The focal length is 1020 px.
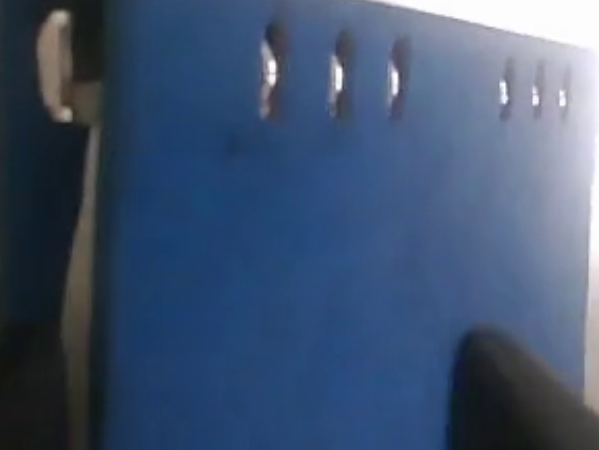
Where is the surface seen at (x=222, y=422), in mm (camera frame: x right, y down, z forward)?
(-9, 22, 118)

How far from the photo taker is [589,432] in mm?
96

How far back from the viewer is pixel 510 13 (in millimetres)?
270

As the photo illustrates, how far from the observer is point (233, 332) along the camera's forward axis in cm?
11.7

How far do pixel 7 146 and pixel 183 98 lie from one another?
2.8cm

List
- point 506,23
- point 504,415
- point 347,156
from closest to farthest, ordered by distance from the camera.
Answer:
point 504,415 < point 347,156 < point 506,23

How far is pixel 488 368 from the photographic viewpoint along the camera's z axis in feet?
0.364

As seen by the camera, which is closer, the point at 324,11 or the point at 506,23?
the point at 324,11

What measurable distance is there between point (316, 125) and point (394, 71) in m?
0.017

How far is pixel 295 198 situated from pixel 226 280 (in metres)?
0.014

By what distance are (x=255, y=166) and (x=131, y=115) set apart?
1.9 centimetres

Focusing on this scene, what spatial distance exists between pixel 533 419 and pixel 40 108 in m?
0.069

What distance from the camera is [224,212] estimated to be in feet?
0.374

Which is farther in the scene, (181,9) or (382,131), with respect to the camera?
(382,131)

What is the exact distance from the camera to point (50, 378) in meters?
0.107

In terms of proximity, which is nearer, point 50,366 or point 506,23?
point 50,366

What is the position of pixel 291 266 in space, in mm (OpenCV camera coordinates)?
(-1, 5, 123)

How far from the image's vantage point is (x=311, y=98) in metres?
0.123

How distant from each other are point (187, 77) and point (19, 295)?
0.038m

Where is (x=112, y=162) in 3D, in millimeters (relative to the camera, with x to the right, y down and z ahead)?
(-19, -6, 103)

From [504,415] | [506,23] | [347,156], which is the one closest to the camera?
[504,415]

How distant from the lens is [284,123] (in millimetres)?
119

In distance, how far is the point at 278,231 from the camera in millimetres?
121
